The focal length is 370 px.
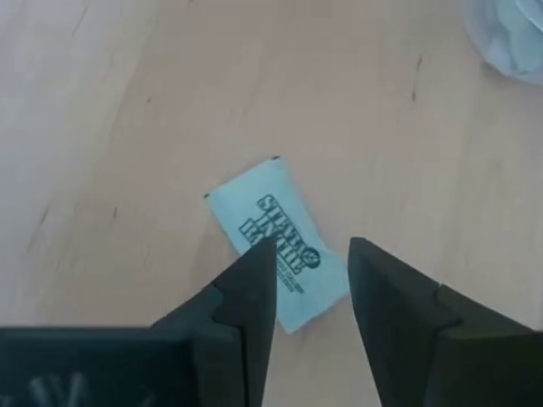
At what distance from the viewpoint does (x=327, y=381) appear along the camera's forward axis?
136 mm

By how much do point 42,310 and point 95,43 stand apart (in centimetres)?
10.5

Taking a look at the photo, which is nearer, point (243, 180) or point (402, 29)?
point (243, 180)

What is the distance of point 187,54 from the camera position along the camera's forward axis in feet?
0.500

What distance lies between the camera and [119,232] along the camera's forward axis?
0.448 feet

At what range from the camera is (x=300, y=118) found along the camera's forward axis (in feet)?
0.503

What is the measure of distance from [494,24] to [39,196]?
0.200m

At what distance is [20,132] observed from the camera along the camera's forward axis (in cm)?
13.9

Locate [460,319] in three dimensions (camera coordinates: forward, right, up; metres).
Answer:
(0.063, 0.033, -0.020)

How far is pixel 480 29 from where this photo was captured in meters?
0.166

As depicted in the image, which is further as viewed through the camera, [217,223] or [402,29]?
[402,29]

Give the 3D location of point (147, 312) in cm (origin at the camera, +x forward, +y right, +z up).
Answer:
(13.3, -4.5, -3.9)

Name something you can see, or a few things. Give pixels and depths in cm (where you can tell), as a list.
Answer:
- table (50, 147): 13.9 cm
- Stevia sachet (279, 242)

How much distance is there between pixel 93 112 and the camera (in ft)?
0.470

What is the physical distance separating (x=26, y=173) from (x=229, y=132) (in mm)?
77

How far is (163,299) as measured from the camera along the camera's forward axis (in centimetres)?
13.4

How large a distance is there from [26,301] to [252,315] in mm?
98
